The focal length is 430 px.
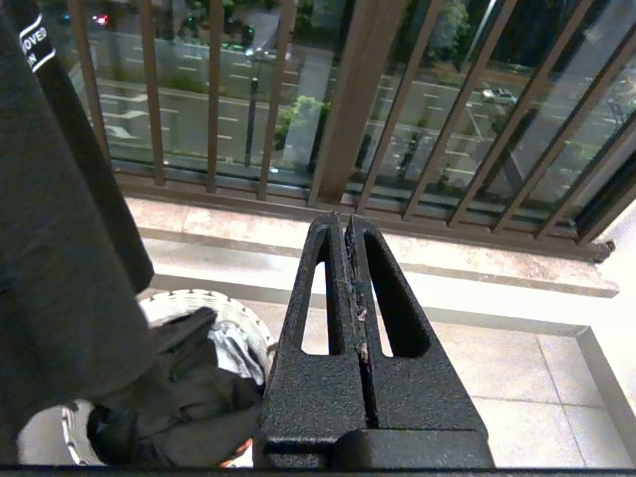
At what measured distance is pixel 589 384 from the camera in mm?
1318

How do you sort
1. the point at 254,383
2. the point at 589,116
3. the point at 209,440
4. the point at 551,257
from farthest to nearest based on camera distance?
1. the point at 551,257
2. the point at 589,116
3. the point at 254,383
4. the point at 209,440

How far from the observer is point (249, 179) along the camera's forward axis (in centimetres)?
111.7

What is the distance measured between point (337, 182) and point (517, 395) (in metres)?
0.807

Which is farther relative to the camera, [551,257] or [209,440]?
[551,257]

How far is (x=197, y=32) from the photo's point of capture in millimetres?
830

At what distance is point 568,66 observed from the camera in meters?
0.876

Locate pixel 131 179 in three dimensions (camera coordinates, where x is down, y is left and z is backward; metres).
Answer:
(-0.147, 0.463, -1.047)

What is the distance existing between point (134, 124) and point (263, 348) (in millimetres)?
595

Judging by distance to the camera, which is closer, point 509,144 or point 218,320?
point 218,320

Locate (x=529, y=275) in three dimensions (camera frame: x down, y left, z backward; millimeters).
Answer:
(100, -577, -1179)

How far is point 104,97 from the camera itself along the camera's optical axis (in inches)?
36.42

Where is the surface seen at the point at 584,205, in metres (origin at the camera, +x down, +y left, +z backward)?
(-0.093, -0.757, -1.225)

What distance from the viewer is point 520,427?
117.7 centimetres

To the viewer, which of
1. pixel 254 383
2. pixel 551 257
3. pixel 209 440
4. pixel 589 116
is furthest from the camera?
pixel 551 257

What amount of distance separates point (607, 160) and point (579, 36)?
0.352 metres

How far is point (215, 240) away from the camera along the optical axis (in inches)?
41.97

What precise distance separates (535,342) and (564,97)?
803 mm

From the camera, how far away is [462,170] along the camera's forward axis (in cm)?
107.8

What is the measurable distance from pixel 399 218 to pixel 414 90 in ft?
1.140

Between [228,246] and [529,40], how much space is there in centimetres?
79.5

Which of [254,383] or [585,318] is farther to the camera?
[585,318]

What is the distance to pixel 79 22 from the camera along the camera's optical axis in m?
0.784
